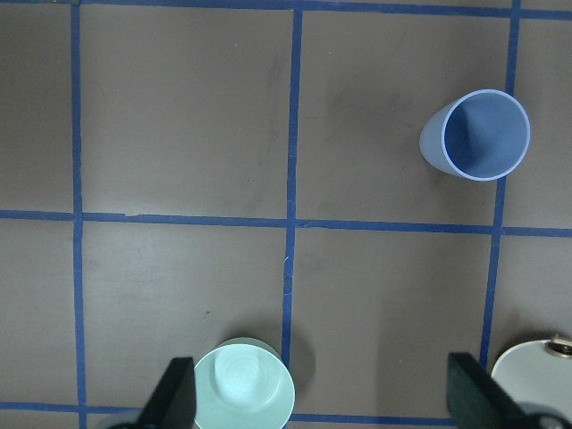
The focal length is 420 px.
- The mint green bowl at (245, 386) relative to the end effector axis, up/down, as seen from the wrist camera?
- 18.5 cm down.
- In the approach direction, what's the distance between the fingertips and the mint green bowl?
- 32.0 cm.
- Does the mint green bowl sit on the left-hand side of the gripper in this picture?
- Yep.
